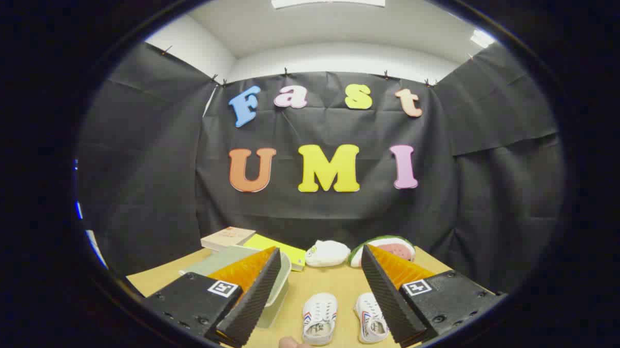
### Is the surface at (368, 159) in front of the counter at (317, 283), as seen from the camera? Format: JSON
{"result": false}

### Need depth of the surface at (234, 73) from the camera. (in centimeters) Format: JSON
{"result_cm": 105.3}

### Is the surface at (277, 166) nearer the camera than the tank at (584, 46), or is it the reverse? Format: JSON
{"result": null}

